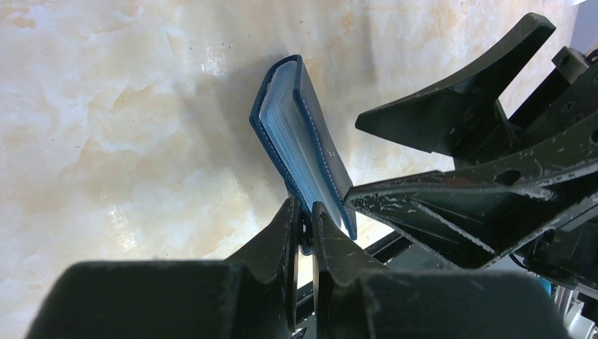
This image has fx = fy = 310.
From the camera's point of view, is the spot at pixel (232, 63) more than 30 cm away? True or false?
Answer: False.
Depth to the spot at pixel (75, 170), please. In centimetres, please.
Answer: Roughly 14.8 cm from the viewpoint.
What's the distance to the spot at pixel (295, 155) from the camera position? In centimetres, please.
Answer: Looks like 16.1 cm.
